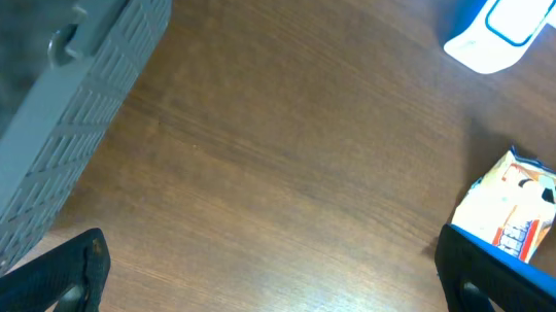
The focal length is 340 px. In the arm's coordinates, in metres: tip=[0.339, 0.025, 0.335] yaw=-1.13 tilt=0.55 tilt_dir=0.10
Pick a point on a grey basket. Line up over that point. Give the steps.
Grey basket: pixel (7, 202)
Spot straight below the gripper: (219, 168)
Offset right in the image ≈ -0.104 m
Offset up in the image ≈ 0.002 m
Image right, in the arm's axes = (cos(yaw), sin(yaw)) = (cos(-1.13), sin(-1.13)) = (0.427, -0.904)
Image up, in the arm's axes = (-sin(yaw), cos(yaw)) = (0.904, 0.427)
Move = offset right × image right + offset up × image up = -0.104 × (0.427, -0.904) + 0.002 × (0.904, 0.427) = (-0.043, 0.095) m
Goal = tip + move = (0.339, 0.025) + (-0.043, 0.095) = (0.296, 0.120) m
Length of the move = √((-0.043)² + 0.095²) = 0.104 m
Lined up already (within 0.02 m)? 0.104 ≥ 0.02, so no
